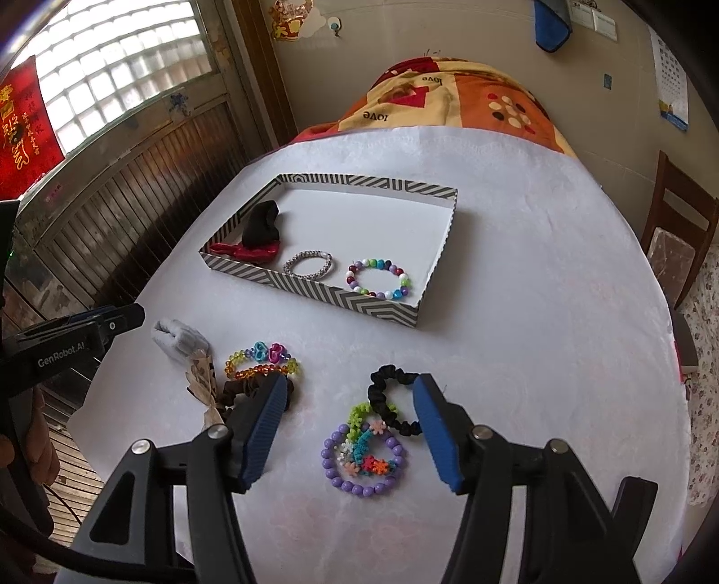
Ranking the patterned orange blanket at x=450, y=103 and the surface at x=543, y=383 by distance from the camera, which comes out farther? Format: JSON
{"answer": "patterned orange blanket at x=450, y=103"}
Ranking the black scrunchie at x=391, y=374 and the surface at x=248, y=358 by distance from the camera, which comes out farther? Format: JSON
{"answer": "surface at x=248, y=358"}
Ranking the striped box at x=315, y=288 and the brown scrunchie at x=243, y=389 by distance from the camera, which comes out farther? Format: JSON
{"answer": "striped box"}
